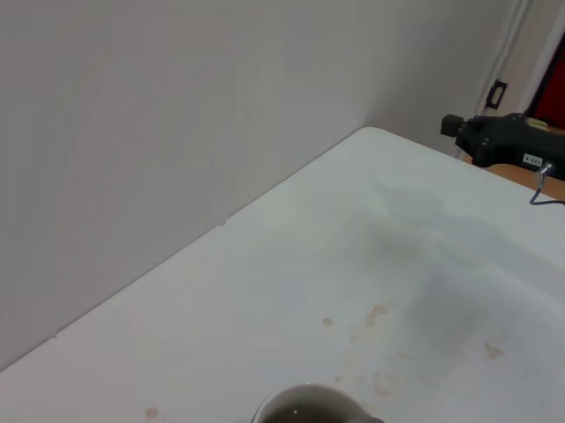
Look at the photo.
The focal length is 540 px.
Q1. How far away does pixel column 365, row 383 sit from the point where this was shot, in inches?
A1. 18.1 inches

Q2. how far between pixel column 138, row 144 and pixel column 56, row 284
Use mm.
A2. 131 millimeters

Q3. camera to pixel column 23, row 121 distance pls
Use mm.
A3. 341 millimeters

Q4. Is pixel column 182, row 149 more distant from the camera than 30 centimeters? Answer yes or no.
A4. Yes

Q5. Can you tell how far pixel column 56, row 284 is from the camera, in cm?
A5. 43.6 centimeters

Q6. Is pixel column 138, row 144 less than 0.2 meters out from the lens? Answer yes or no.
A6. No

